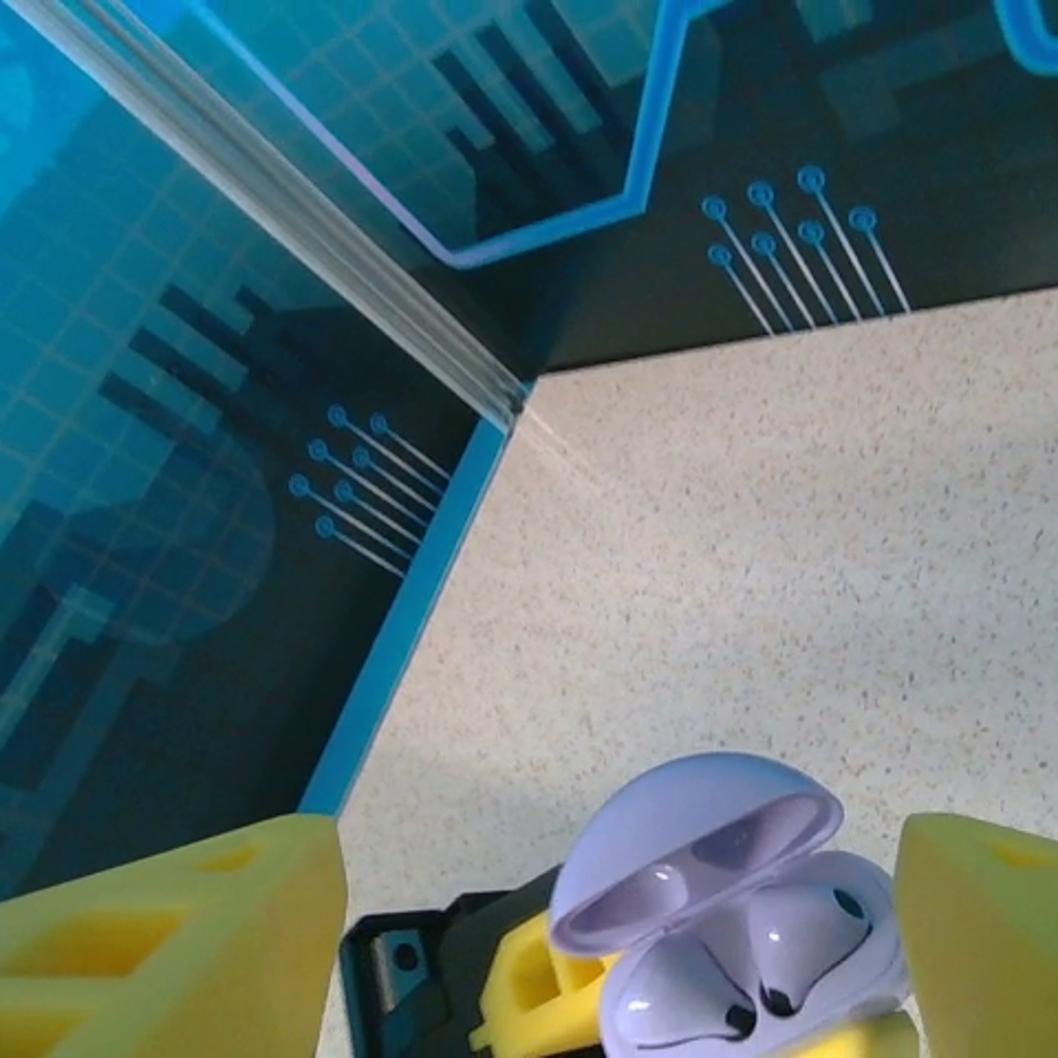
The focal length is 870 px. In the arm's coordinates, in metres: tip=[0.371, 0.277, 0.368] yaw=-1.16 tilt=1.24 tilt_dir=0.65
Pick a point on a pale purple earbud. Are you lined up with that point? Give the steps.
Pale purple earbud: pixel (805, 926)
Where the gripper would land if lowered vertically: (781, 941)
Offset right in the picture ≈ 0.003 m
Offset up in the picture ≈ 0.002 m
Picture right, in the arm's axes = (cos(yaw), sin(yaw)) = (cos(-1.16), sin(-1.16)) = (0.399, -0.917)
Picture up, in the arm's axes = (-sin(yaw), cos(yaw)) = (0.917, 0.399)
Move = offset right × picture right + offset up × picture up = 0.003 × (0.399, -0.917) + 0.002 × (0.917, 0.399) = (0.003, -0.002) m
Target = tip + move = (0.371, 0.277) + (0.003, -0.002) = (0.374, 0.275) m
Distance to move = √(0.003² + (-0.002)²) = 0.004 m
Lined up (within 0.02 m)? 0.004 < 0.02, so yes
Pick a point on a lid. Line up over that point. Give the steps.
Lid: pixel (706, 825)
Where the gripper would land if lowered vertically: (781, 941)
Offset right in the picture ≈ -0.004 m
Offset up in the picture ≈ 0.014 m
Picture right, in the arm's axes = (cos(yaw), sin(yaw)) = (cos(-1.16), sin(-1.16)) = (0.399, -0.917)
Picture up, in the arm's axes = (-sin(yaw), cos(yaw)) = (0.917, 0.399)
Move = offset right × picture right + offset up × picture up = -0.004 × (0.399, -0.917) + 0.014 × (0.917, 0.399) = (0.011, 0.009) m
Target = tip + move = (0.371, 0.277) + (0.011, 0.009) = (0.382, 0.286) m
Distance to move = √(0.011² + 0.009²) = 0.014 m
Lined up before moving (within 0.02 m)? 0.014 < 0.02, so yes
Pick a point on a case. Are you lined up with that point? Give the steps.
Case: pixel (668, 865)
Where the gripper would land if lowered vertically: (781, 941)
Offset right in the picture ≈ -0.014 m
Offset up in the picture ≈ 0.011 m
Picture right, in the arm's axes = (cos(yaw), sin(yaw)) = (cos(-1.16), sin(-1.16)) = (0.399, -0.917)
Picture up, in the arm's axes = (-sin(yaw), cos(yaw)) = (0.917, 0.399)
Move = offset right × picture right + offset up × picture up = -0.014 × (0.399, -0.917) + 0.011 × (0.917, 0.399) = (0.005, 0.017) m
Target = tip + move = (0.371, 0.277) + (0.005, 0.017) = (0.376, 0.294) m
Distance to move = √(0.005² + 0.017²) = 0.018 m
Lined up (within 0.02 m)? 0.018 < 0.02, so yes
